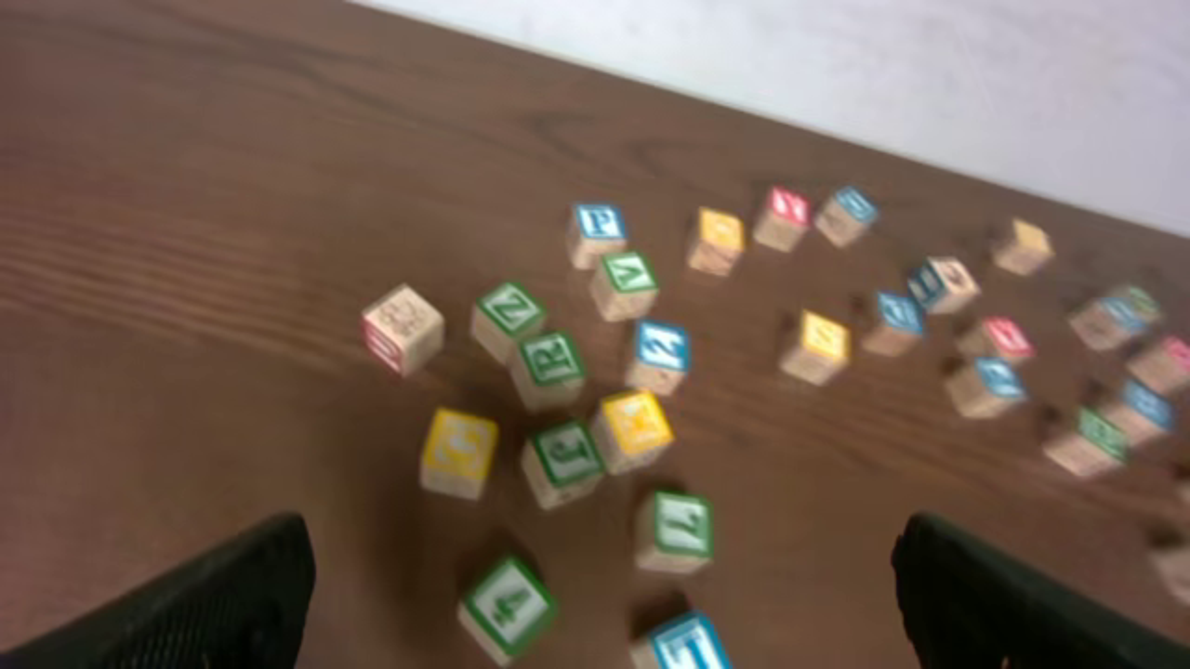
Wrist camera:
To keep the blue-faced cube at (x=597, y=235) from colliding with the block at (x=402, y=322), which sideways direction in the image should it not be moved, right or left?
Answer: left
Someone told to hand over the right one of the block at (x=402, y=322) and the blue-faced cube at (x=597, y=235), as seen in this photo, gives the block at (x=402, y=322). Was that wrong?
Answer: yes
